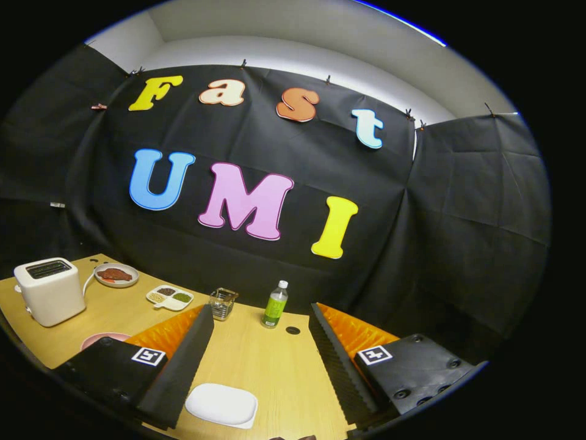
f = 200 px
### Estimate the distance between the camera and the surface at (136, 268). No need to be exact. Tell me briefly.
About 29 inches.

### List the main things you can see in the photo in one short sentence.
A toaster, a plate of reddish-brown food, a divided dish, a clear glass container, a bottle, a white dish and gripper fingers are in view, with big letters on a black cloth behind.

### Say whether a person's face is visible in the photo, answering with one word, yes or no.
No

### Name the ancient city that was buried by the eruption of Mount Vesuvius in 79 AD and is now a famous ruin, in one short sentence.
The city was Pompeii.

### Where along the depth axis is the green bottle seen at (274, 304), counting from the camera? No need to be exact. Tell me briefly.
Roughly 24 inches.

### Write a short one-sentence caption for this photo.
A two-fingered gripper reaches over a tabletop set with kitchen items in front of a colorful lettered backdrop.

### So how far away from us is the wooden table seen at (260, 366) in this picture? No need to be exact. Tell me briefly.
Around 15 inches.

